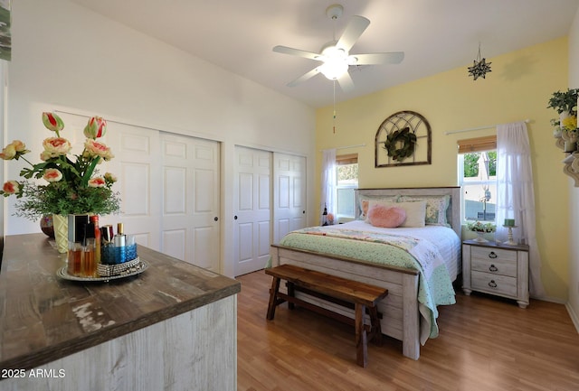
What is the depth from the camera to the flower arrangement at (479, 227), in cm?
298.0
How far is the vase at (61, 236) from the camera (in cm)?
122.0
